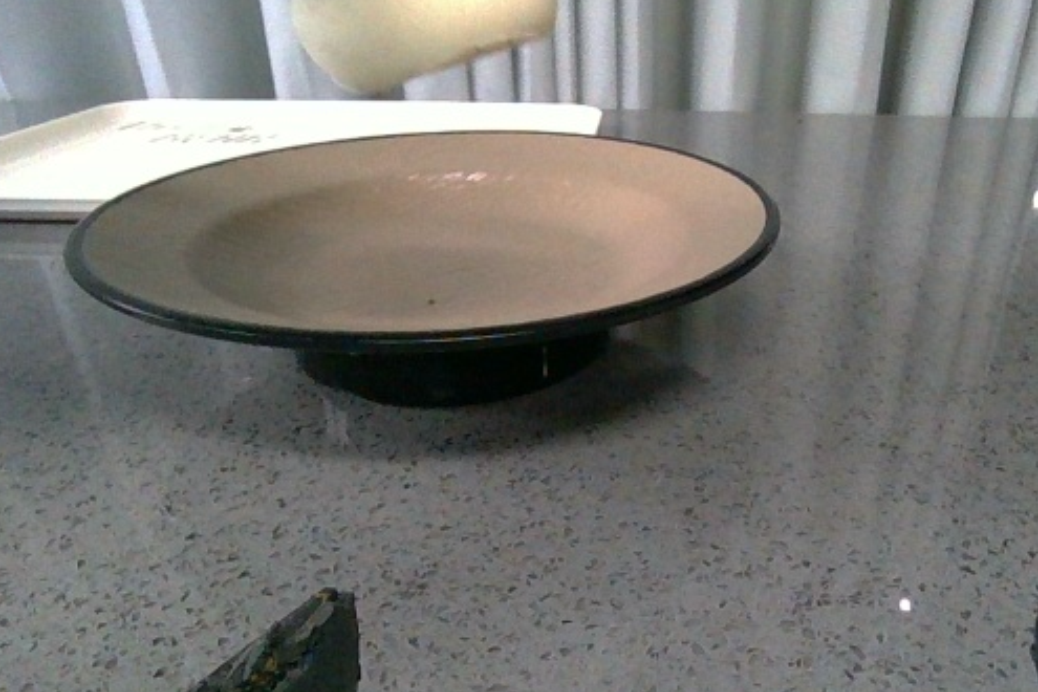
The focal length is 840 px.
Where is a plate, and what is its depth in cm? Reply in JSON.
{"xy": [439, 240], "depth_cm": 33.8}
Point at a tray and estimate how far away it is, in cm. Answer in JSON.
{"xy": [57, 168], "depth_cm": 51.4}
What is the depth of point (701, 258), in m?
0.262
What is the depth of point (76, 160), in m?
0.536
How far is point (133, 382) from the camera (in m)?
0.272
